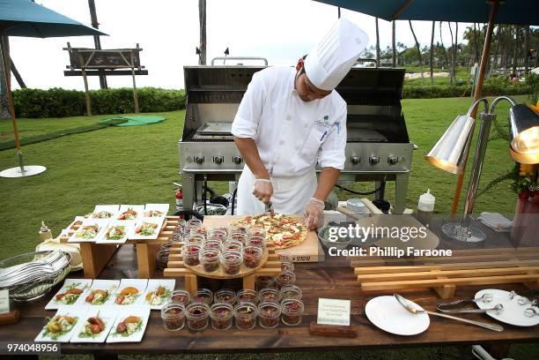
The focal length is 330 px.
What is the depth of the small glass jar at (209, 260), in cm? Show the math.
Endpoints: (209, 249), (209, 272)
True size ≈ 9.1 cm
Size in pixels = 272 - 249 = 23 px
Distance = focal length · true size / size in pixels = 330 · 9.1 / 23 = 130.6 cm
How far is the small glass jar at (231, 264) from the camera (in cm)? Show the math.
Endpoints: (231, 251), (231, 275)
True size ≈ 9.0 cm
Size in pixels = 275 - 251 = 24 px
Distance = focal length · true size / size in pixels = 330 · 9.0 / 24 = 123.8 cm
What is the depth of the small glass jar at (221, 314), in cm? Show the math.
Endpoints: (221, 303), (221, 330)
True size ≈ 9.8 cm
Size in pixels = 330 - 303 = 27 px
Distance = focal length · true size / size in pixels = 330 · 9.8 / 27 = 119.8 cm
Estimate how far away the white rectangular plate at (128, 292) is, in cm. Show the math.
Endpoints: (112, 303), (147, 279)
True size ≈ 18.0 cm
Size in pixels = √((147 - 112)² + (303 - 279)²) = 42 px
Distance = focal length · true size / size in pixels = 330 · 18.0 / 42 = 141.4 cm
